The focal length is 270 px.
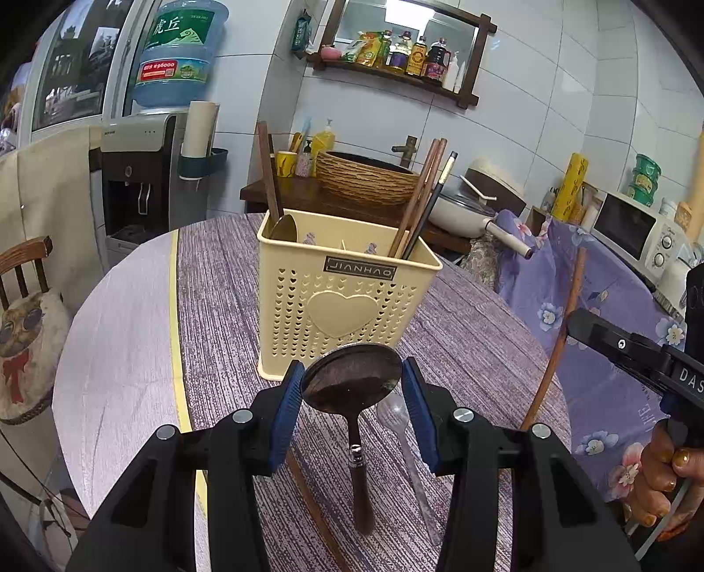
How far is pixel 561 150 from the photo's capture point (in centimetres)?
95.2

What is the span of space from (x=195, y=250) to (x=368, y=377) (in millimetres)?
426

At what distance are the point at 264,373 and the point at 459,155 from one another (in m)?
1.248

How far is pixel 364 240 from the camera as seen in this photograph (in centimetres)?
25.2

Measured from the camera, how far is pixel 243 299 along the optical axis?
1.135 ft

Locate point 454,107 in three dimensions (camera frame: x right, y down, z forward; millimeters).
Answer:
(462, -857, 948)

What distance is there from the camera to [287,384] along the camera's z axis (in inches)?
3.89

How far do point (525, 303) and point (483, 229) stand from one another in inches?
12.12

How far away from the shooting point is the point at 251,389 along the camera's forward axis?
24.2 cm

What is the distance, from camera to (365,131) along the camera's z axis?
105.3cm

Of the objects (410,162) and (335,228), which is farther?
(410,162)

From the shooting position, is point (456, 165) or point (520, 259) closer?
point (520, 259)

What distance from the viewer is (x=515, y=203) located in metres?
0.938

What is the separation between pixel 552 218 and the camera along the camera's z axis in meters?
0.975

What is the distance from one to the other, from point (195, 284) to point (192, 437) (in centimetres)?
32.9

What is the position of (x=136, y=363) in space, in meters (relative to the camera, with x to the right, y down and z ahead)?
(-0.230, 0.072, 0.212)

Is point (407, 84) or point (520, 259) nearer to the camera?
point (520, 259)

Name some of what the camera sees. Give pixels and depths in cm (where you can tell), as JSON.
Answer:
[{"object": "wooden-handled spoon", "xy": [269, 176], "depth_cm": 20.1}, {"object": "wooden chair", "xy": [28, 254]}, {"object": "cream utensil basket", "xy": [339, 304], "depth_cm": 20.9}, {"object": "metal spoon", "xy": [352, 382], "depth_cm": 11.8}, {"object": "clear plastic spoon", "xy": [396, 418]}, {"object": "wicker bowl", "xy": [365, 176], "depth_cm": 77.8}]
